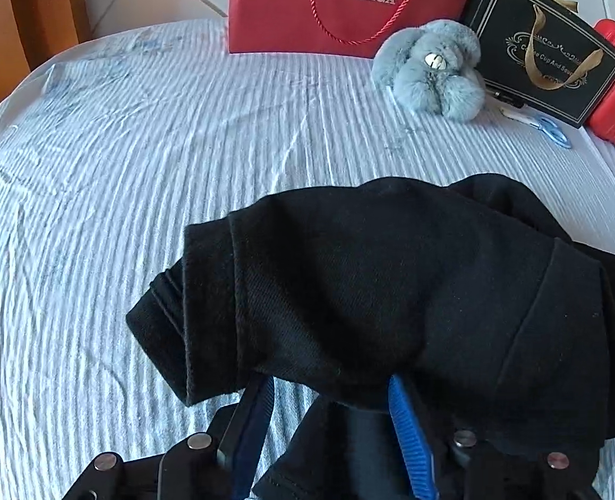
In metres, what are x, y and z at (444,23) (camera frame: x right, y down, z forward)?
(0.148, -0.268, 0.288)

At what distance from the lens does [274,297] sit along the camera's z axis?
0.106 metres

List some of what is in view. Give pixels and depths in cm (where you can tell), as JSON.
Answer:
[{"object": "crumpled black garment", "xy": [386, 301], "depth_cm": 11.0}, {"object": "black gift bag", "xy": [545, 61], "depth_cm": 31.1}, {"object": "striped pale blue sheet", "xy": [120, 173], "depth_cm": 22.9}, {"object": "red bag", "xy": [338, 3]}, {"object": "grey plush toy", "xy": [431, 69], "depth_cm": 28.3}]

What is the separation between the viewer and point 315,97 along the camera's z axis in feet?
0.982

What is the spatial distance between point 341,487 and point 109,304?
16.6cm

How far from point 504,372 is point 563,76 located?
0.487m

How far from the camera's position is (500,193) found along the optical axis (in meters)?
0.181

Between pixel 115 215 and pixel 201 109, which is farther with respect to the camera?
pixel 201 109

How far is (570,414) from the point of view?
0.285 ft

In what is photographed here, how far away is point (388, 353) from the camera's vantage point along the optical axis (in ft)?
0.352

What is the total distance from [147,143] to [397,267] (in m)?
0.239

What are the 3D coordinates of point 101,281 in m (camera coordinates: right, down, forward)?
(-0.133, 0.015, 0.180)

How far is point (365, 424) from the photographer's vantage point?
13.2 cm

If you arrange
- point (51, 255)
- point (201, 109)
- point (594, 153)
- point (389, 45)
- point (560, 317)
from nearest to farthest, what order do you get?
point (560, 317) < point (51, 255) < point (201, 109) < point (389, 45) < point (594, 153)

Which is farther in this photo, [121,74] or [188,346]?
[121,74]

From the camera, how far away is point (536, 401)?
3.64 inches

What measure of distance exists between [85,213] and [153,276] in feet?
0.296

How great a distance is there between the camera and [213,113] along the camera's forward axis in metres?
0.275
